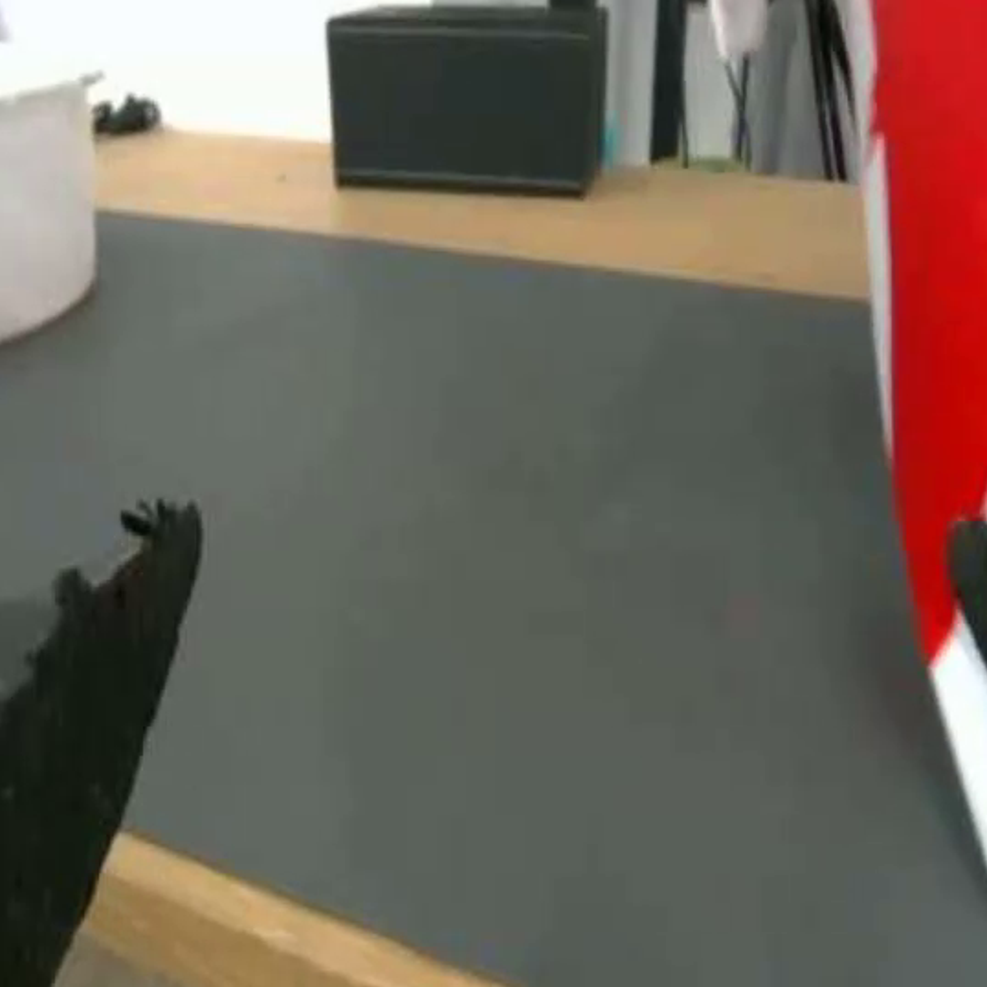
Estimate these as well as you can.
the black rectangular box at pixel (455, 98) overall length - 21 cm
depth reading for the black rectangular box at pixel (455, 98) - 68 cm
